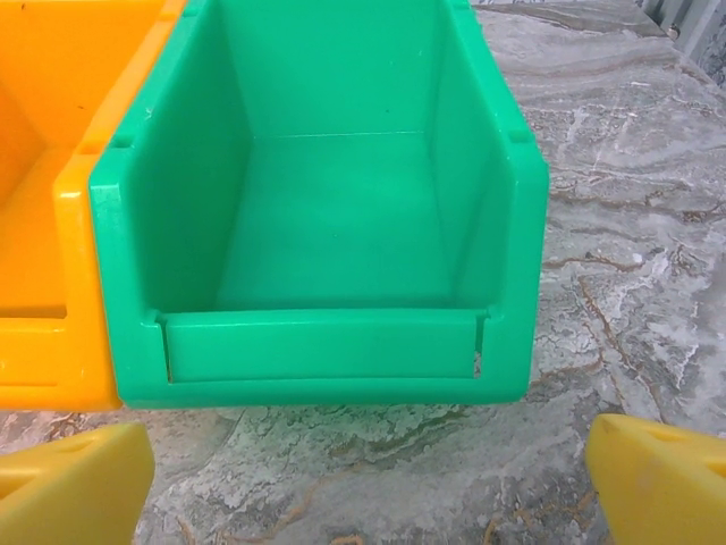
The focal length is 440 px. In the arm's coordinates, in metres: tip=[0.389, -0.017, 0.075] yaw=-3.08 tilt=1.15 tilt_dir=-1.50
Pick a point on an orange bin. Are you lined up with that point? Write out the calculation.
Orange bin: at (45, 227)
Spot straight below the gripper: (373, 508)
Error right in the image ~ -0.157 m
Error up in the image ~ 0.123 m
Image right, in the arm's axes = (cos(yaw), sin(yaw)) = (cos(-3.08), sin(-3.08)) = (-0.998, -0.062)
Image up, in the arm's axes = (-sin(yaw), cos(yaw)) = (0.062, -0.998)
Move = error right * image right + error up * image up = -0.157 * (-0.998, -0.062) + 0.123 * (0.062, -0.998) = (0.164, -0.113) m
Goal = tip + move = (0.389, -0.017) + (0.164, -0.113) = (0.553, -0.130) m
Length of the move = sqrt(0.164**2 + (-0.113)**2) = 0.199 m
Lined up (within 0.02 m)? 0.199 >= 0.02, so no
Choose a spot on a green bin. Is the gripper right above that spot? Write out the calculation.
Green bin: at (329, 216)
Spot straight below the gripper: (373, 508)
Error right in the image ~ -0.018 m
Error up in the image ~ 0.125 m
Image right, in the arm's axes = (cos(yaw), sin(yaw)) = (cos(-3.08), sin(-3.08)) = (-0.998, -0.062)
Image up, in the arm's axes = (-sin(yaw), cos(yaw)) = (0.062, -0.998)
Move = error right * image right + error up * image up = -0.018 * (-0.998, -0.062) + 0.125 * (0.062, -0.998) = (0.026, -0.124) m
Goal = tip + move = (0.389, -0.017) + (0.026, -0.124) = (0.415, -0.141) m
Length of the move = sqrt(0.026**2 + (-0.124)**2) = 0.127 m
Lined up (within 0.02 m)? 0.127 >= 0.02, so no
